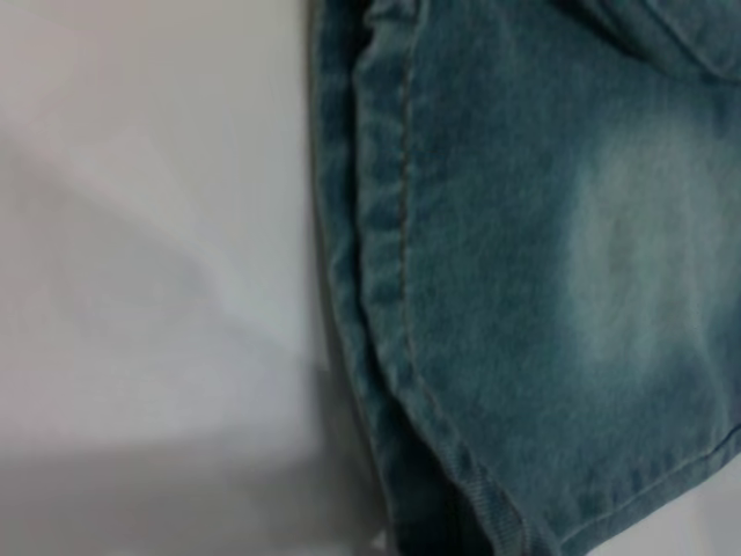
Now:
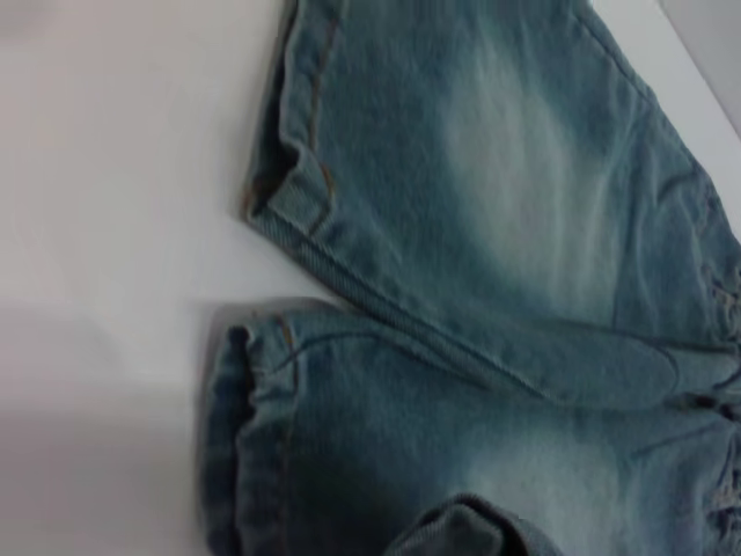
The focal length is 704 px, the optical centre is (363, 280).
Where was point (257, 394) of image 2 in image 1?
[374, 11]
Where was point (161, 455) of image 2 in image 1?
[271, 73]
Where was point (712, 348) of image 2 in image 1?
out of view
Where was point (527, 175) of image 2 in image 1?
out of view
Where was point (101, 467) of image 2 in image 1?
[207, 73]
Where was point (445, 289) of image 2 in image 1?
out of view
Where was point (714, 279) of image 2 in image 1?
out of view
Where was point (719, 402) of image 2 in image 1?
out of view
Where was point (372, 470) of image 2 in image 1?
[500, 128]
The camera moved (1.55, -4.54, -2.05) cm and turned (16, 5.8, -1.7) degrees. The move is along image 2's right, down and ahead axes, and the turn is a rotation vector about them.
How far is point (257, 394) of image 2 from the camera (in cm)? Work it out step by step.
In image 1: (374, 11)
Lens distortion: small
With the camera's turn undone = (374, 11) rotated by (-16, -5.8, 1.7) degrees = (308, 219)
Parallax in y = 219 − 394 = -175 px
Pixels from centre = 219 − 280 = -61 px
Depth = (focal length × move down − pixels from centre × move ahead) / parallax = (704 × (-4.54) − (-61) × (-2.05)) / (-175) = (-3196.16 − 125.05) / (-175) = -3321.21 / (-175) = 19.0 cm
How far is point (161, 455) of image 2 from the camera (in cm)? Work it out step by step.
In image 1: (271, 73)
Lens distortion: small
With the camera's turn undone = (271, 73) rotated by (-16, -5.8, 1.7) degrees = (205, 270)
Parallax in y = 270 − 455 = -185 px
Pixels from centre = 270 − 280 = -10 px
Depth = (focal length × move down − pixels from centre × move ahead) / parallax = (704 × (-4.54) − (-10) × (-2.05)) / (-185) = (-3196.16 − 20.5) / (-185) = -3216.66 / (-185) = 17.4 cm
